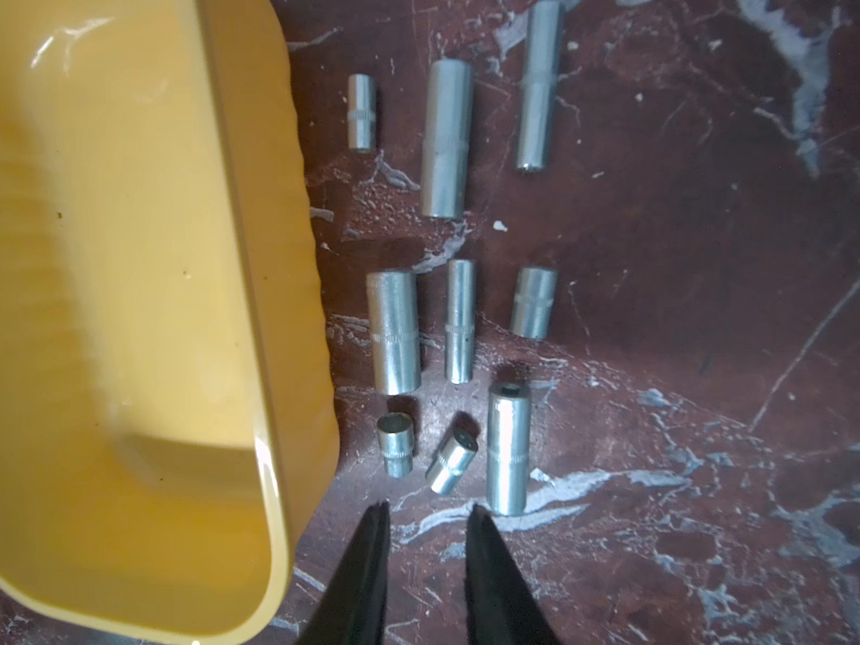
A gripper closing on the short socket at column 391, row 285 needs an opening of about 19mm.
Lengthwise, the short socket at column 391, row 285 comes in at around 47mm.
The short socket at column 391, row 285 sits 139mm from the camera.
